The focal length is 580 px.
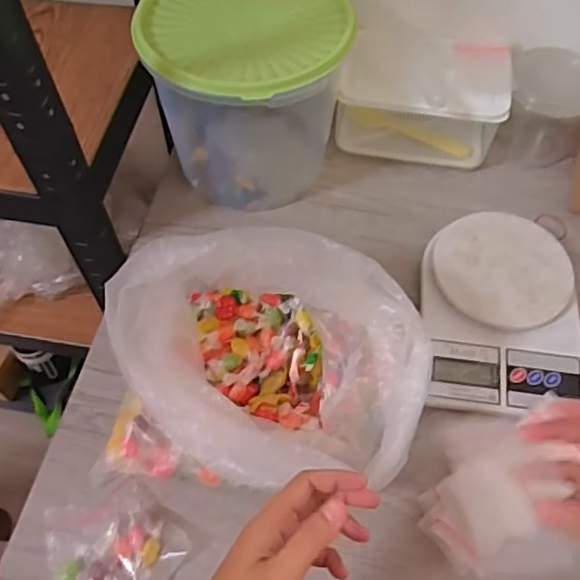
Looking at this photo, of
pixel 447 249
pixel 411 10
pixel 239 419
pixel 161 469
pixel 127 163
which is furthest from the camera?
pixel 127 163

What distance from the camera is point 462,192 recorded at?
691 millimetres

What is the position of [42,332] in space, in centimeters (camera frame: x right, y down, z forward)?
(-40.7, 7.0, 94.6)

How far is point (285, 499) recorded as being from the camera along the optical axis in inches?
13.79

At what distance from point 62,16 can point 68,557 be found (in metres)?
0.605

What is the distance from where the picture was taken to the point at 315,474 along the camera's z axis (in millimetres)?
360

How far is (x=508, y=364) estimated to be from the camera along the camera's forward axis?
1.791 feet

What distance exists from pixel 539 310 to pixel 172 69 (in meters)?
0.404

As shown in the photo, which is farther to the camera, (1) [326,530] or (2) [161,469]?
(2) [161,469]

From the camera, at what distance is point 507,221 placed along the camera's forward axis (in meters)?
0.603

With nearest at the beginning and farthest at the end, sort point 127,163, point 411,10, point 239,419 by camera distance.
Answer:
point 239,419 → point 411,10 → point 127,163

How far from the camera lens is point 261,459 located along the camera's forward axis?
41.3 centimetres

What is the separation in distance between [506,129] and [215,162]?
333 mm

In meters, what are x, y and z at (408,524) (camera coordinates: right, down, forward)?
(0.095, 0.189, 0.474)

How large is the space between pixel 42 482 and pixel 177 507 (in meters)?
0.121

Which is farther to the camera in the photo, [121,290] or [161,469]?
[161,469]

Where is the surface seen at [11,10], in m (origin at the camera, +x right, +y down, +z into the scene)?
(-0.198, -0.198, 0.406)

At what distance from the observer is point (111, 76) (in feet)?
2.092

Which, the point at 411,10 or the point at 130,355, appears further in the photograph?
the point at 411,10

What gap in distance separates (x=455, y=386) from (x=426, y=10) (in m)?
0.423

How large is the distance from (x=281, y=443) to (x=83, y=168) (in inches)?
12.90

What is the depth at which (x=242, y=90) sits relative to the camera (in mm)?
501

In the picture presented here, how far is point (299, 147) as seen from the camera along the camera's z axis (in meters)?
0.695
